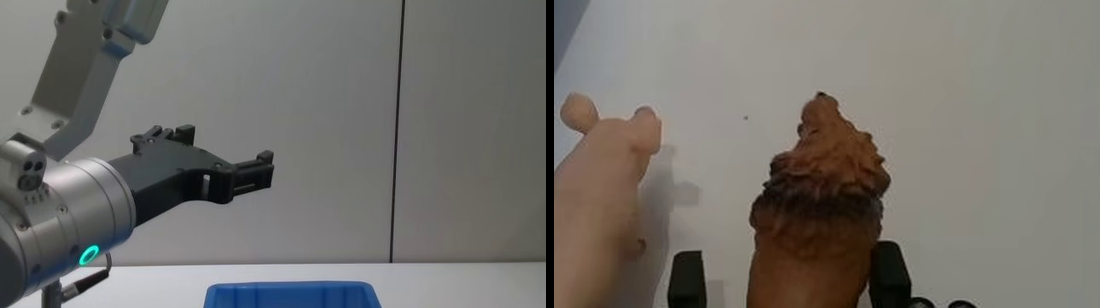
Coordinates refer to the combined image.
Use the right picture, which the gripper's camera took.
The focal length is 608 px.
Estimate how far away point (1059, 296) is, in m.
0.200
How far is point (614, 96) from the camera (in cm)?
23.0
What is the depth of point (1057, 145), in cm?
22.9
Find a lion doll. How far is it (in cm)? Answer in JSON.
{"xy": [811, 237], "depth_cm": 15.2}
